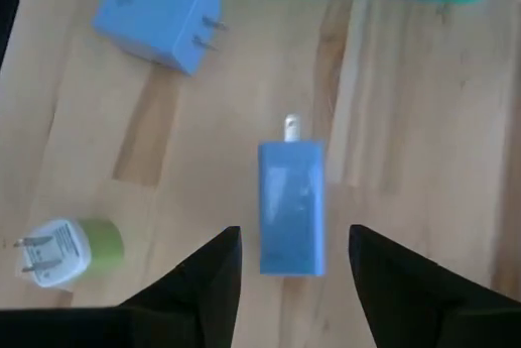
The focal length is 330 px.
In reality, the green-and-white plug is 3.1 centimeters wide.
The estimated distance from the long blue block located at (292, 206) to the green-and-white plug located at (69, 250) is 11.3 centimeters.
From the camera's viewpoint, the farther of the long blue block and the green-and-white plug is the green-and-white plug.
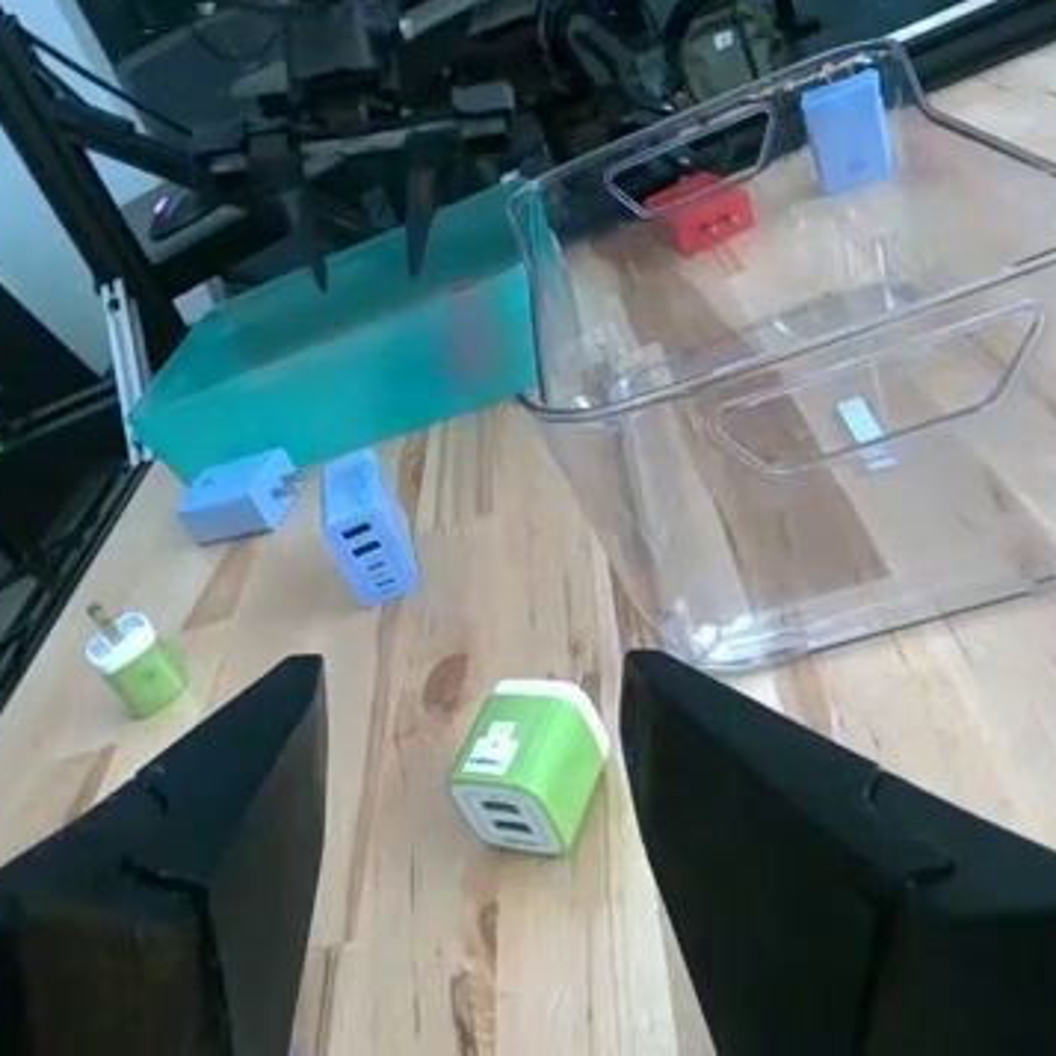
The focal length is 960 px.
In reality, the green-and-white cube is 4.0 centimeters wide.
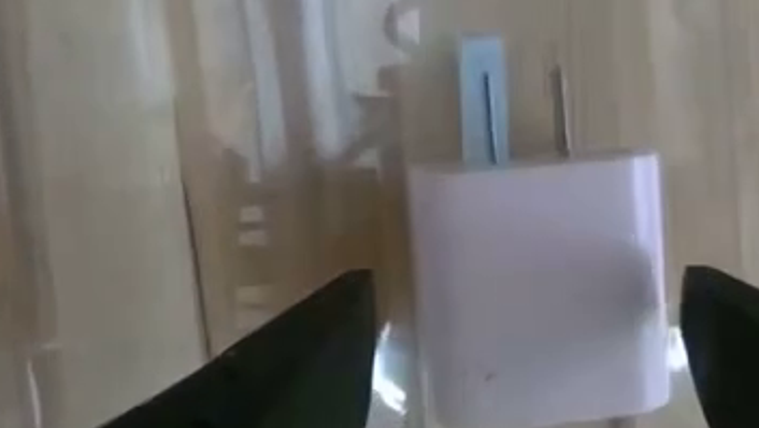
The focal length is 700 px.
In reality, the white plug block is 4.2 centimeters wide.
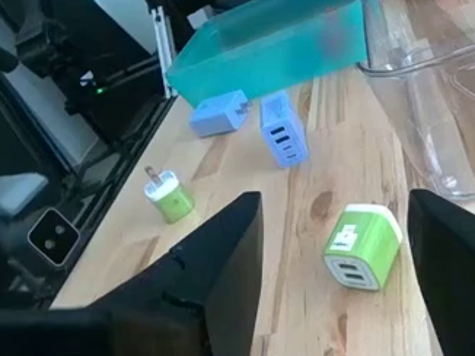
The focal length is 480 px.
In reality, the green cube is 4.0 centimeters wide.
